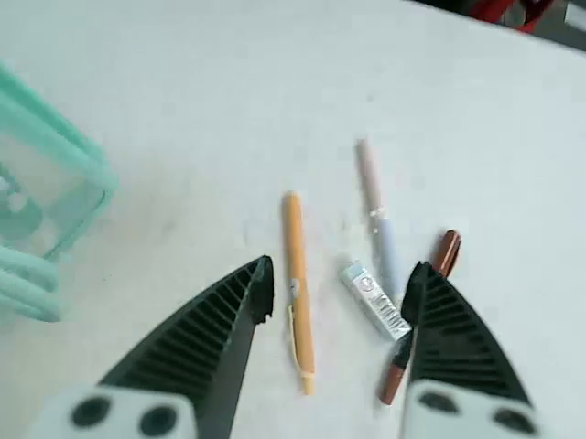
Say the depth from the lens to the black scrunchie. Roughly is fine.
No black scrunchie in view, so I can't say.

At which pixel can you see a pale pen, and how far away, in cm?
(375, 215), 33 cm

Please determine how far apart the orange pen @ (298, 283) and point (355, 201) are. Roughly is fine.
9 cm

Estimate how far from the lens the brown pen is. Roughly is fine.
33 cm

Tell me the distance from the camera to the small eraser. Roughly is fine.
30 cm

